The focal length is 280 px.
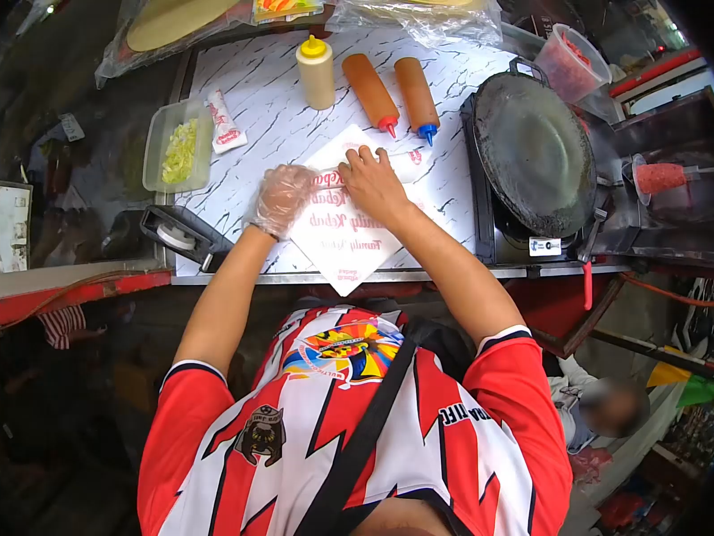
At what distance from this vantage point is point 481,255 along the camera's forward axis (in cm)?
52.1

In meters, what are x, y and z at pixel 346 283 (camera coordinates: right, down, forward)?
(-0.020, 0.030, 0.529)

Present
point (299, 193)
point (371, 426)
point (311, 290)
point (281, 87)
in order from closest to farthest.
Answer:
point (371, 426) < point (299, 193) < point (281, 87) < point (311, 290)

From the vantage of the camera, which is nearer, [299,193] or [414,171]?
[299,193]

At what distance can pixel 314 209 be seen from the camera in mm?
521

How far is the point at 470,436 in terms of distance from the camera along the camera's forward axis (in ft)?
0.655

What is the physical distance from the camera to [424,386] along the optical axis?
0.925 ft

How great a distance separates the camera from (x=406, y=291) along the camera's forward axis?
106.0 centimetres

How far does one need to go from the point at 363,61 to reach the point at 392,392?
1.935 ft

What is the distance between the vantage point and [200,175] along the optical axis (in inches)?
19.55

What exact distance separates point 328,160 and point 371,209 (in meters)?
0.155

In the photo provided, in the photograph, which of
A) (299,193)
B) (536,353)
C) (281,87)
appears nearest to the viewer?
(536,353)

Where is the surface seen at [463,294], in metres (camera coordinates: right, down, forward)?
(0.146, 0.036, 0.356)

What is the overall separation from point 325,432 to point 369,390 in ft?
0.309

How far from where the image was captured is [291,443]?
0.187 meters

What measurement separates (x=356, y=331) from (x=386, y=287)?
616mm

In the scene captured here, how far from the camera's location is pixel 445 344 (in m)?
0.425

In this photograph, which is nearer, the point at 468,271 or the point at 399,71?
the point at 468,271

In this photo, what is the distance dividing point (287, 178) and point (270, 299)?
119.3 cm

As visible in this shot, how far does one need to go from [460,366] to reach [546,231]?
292mm

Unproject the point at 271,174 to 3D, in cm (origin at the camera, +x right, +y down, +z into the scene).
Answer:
(-14.4, -16.0, 43.3)

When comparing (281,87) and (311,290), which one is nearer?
(281,87)

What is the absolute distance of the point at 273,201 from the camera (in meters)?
0.425
